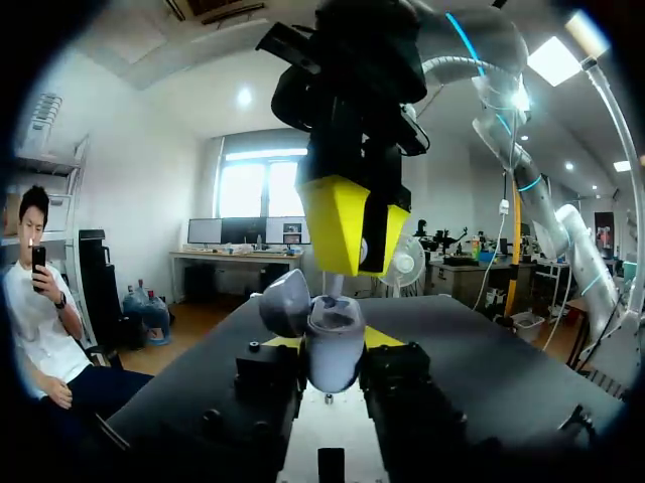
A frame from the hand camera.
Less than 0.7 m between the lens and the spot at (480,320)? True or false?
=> True.
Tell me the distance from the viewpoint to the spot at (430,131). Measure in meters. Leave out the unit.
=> 2.62
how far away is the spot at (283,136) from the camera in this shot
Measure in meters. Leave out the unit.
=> 2.79
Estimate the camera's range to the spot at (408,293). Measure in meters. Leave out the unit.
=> 2.05
